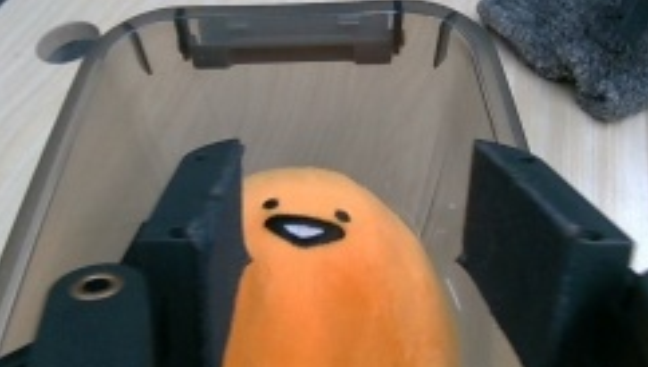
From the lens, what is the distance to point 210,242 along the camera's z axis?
0.251 ft

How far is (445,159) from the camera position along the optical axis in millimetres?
266

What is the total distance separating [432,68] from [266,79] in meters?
0.076

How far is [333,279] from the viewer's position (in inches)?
7.40

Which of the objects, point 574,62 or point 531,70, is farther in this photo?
point 531,70

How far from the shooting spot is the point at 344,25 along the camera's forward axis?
0.804 feet

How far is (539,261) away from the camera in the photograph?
0.081 metres

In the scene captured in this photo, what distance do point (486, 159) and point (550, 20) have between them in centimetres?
33.7

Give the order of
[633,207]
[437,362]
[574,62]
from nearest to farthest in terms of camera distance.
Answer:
[437,362]
[633,207]
[574,62]

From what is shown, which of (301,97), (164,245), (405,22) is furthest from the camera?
(301,97)

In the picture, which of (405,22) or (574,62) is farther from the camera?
(574,62)

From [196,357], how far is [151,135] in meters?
0.207

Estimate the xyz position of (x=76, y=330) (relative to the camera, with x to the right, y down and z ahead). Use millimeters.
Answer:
(-25, 15, 60)

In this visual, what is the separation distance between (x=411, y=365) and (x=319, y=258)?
0.146 feet

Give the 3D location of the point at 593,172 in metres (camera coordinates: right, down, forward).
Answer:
(0.158, -0.007, 0.345)

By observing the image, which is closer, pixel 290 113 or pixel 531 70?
pixel 290 113

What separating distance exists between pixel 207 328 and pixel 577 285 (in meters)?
0.048

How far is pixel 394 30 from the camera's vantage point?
9.68 inches

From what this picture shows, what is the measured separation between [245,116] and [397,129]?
0.248 feet

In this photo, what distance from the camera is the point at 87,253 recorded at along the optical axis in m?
0.213

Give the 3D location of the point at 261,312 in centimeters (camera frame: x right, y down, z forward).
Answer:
(-1.9, 3.9, 17.9)

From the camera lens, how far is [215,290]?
0.263 feet

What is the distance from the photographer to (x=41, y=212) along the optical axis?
18.6 centimetres
